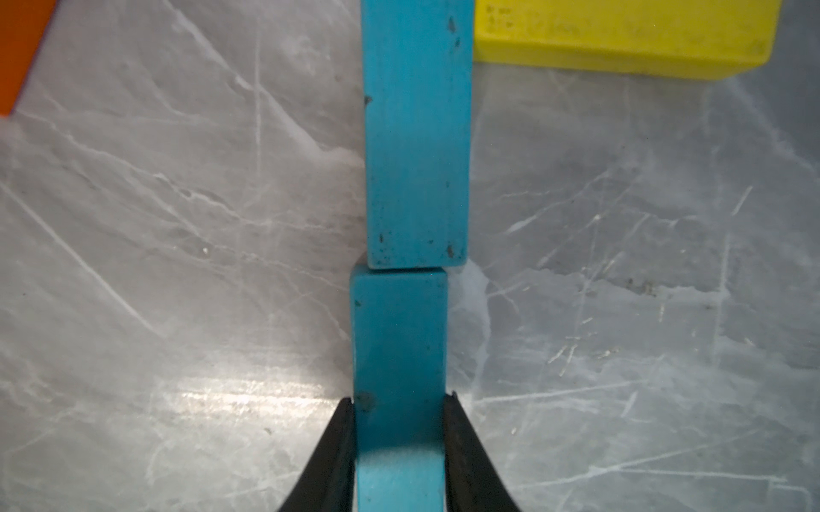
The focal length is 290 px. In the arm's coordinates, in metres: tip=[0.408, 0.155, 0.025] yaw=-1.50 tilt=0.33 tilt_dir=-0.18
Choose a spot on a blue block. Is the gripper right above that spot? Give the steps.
Blue block: pixel (399, 346)
Spot straight below the gripper: (403, 414)
Gap right in the picture ≈ -0.002 m
Gap up in the picture ≈ 0.025 m
Picture right, in the arm's axes = (cos(yaw), sin(yaw)) = (cos(-1.50), sin(-1.50)) = (0.071, -0.997)
Picture up, in the arm's axes = (-sin(yaw), cos(yaw)) = (0.997, 0.071)
Move = gap right · picture right + gap up · picture up = -0.002 · (0.071, -0.997) + 0.025 · (0.997, 0.071) = (0.025, 0.004) m
New position = tip + move = (0.408, 0.155) + (0.025, 0.004) = (0.433, 0.159) m
Distance to move = √(0.025² + 0.004²) = 0.025 m
Lined up (within 0.02 m)? 0.025 ≥ 0.02, so no
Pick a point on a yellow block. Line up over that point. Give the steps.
Yellow block: pixel (621, 34)
Spot straight below the gripper: (403, 414)
Gap right in the picture ≈ 0.059 m
Gap up in the picture ≈ 0.108 m
Picture right, in the arm's axes = (cos(yaw), sin(yaw)) = (cos(-1.50), sin(-1.50)) = (0.071, -0.997)
Picture up, in the arm's axes = (-sin(yaw), cos(yaw)) = (0.997, 0.071)
Move = gap right · picture right + gap up · picture up = 0.059 · (0.071, -0.997) + 0.108 · (0.997, 0.071) = (0.112, -0.051) m
New position = tip + move = (0.408, 0.155) + (0.112, -0.051) = (0.520, 0.104) m
Distance to move = √(0.112² + (-0.051)²) = 0.123 m
Lined up already (within 0.02 m)? 0.123 ≥ 0.02, so no
